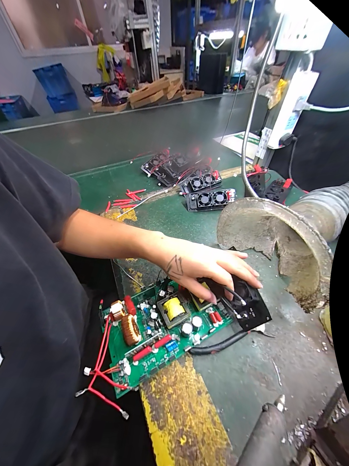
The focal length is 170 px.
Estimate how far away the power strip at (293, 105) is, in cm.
46.3
